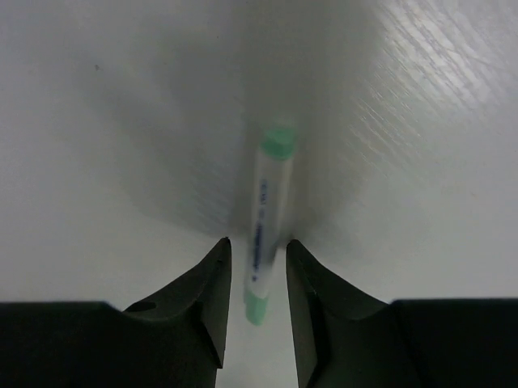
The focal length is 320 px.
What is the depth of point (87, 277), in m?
0.210
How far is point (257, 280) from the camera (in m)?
0.163
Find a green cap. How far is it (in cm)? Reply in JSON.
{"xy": [256, 305], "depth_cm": 17.8}
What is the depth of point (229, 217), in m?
0.152
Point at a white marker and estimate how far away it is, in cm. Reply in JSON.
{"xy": [273, 165], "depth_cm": 12.3}
